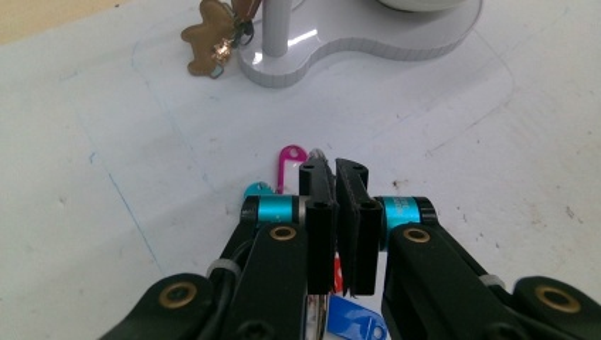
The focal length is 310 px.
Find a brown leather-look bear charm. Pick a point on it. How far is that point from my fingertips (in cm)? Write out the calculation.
Where the fingertips would meet: pixel (326, 190), depth ≈ 11.4 cm
Brown leather-look bear charm: pixel (207, 36), depth ≈ 23.1 cm
Forward = object depth - fingertip depth = 23.1 - 11.4 = 11.7 cm
Right of the fingertips ≈ -8.0 cm
Down from the fingertips ≈ -10.8 cm
Total distance = √(forward² + right² + down²) = √(11.7² + (-8.0)² + (-10.8)²) = 17.8 cm
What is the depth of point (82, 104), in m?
0.221
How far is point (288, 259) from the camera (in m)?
0.063
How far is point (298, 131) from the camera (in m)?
0.237
